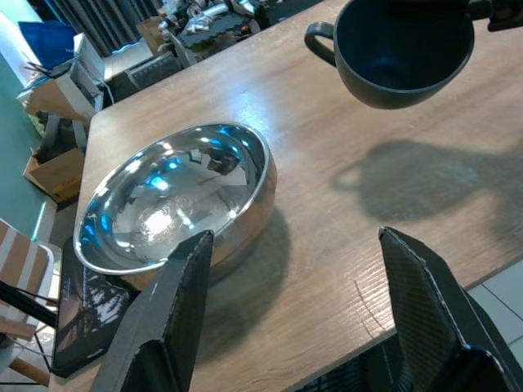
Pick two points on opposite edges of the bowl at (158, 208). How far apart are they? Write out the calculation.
True span ≈ 16.8 cm
Opposite edges: (82, 217), (274, 195)
Span in pixels = √((274 - 82)² + (217 - 195)²) = 193 px
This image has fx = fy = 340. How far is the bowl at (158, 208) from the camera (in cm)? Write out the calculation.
Distance from the camera = focal length × true span / span in pixels = 340 × 16.8 / 193 = 29.6 cm
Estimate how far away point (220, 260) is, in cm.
23.9
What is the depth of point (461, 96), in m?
0.361
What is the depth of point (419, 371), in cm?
7.6
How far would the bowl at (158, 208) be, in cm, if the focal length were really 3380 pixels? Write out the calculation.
Distance from the camera = focal length × true span / span in pixels = 3380 × 16.8 / 193 = 294.2 cm
